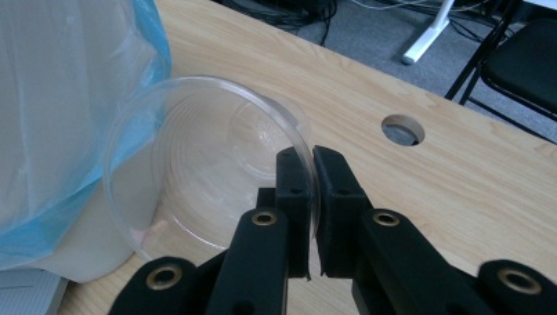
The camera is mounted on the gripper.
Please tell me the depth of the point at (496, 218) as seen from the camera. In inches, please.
Around 11.1 inches

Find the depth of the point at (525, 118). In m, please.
Around 1.168 meters

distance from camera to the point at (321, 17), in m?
Around 1.656 meters

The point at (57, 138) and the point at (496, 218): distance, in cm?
Around 34.6 centimeters

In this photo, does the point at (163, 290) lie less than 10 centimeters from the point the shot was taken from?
Yes

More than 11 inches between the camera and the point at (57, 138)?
No

